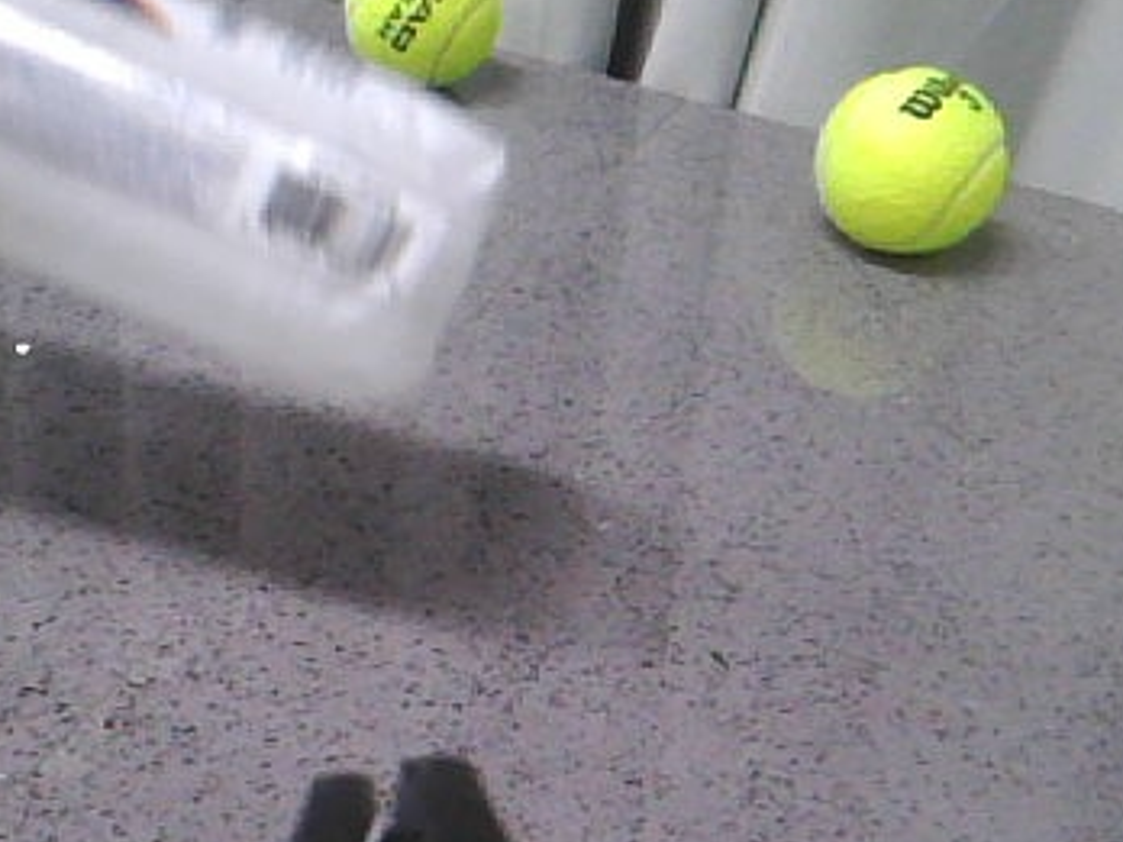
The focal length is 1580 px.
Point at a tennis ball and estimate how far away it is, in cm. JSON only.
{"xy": [911, 150], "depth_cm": 56.4}
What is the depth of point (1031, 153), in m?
0.70
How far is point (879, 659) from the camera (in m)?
0.41
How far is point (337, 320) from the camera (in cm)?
32.9
